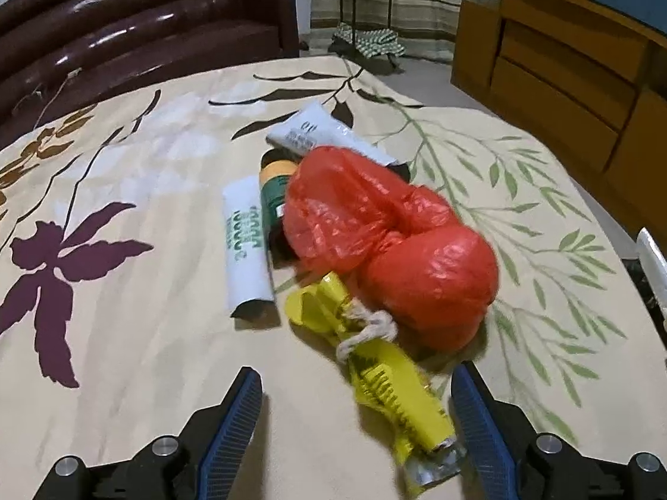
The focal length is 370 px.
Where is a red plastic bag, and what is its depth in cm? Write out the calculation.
Location: (355, 219)
Edge pixels: (361, 290), (426, 188)
Apparent span = √((426 - 361)² + (290 - 188)²) = 121 px
Actual span ≈ 4.6 cm
Depth = focal length × actual span / apparent span = 370 × 4.6 / 121 = 14.1 cm
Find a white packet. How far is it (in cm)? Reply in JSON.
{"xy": [246, 251], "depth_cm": 15.2}
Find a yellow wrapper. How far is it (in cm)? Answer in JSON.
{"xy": [388, 382], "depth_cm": 11.2}
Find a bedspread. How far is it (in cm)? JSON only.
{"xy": [51, 315], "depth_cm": 14.0}
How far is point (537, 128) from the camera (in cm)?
127.8
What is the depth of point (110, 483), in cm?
6.1
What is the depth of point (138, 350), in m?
0.134
